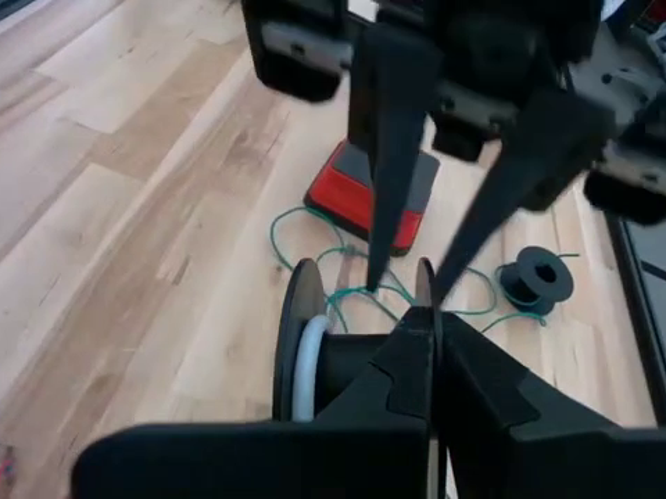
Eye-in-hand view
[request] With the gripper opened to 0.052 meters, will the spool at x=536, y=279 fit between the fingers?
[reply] no
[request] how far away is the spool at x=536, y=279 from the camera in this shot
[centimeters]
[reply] 45.3 centimeters
